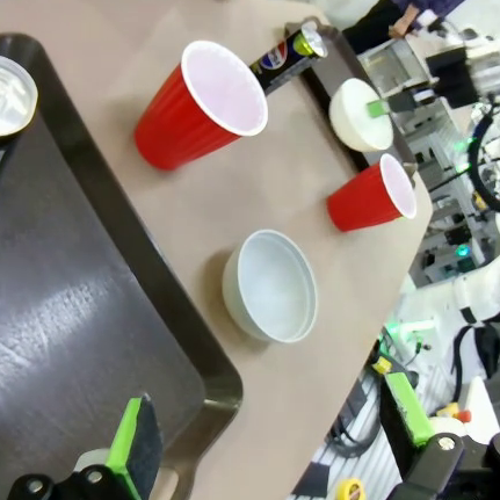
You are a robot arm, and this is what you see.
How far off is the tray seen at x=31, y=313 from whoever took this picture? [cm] The tray seen at x=31, y=313 sits about 26.2cm away.
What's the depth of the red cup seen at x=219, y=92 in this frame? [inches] 15.5in.
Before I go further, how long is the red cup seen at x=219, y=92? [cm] Roughly 11.9cm at its longest.
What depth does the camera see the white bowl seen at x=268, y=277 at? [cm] The white bowl seen at x=268, y=277 sits about 45.5cm away.
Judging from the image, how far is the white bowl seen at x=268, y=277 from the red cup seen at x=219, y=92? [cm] Somewhere around 20.2cm.
